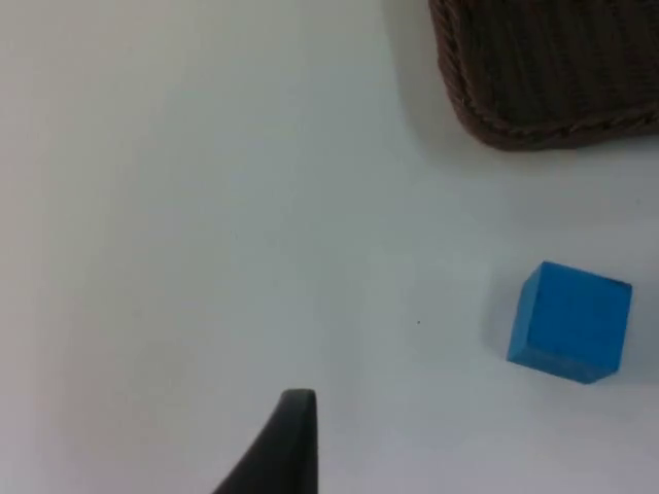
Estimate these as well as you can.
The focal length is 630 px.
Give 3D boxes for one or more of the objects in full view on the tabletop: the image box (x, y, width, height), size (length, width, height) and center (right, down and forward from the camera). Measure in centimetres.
blue cube: [508, 261, 124, 123]; [5.3, 5.2, 4.9]; [13.4, 4.6, 36.4] cm

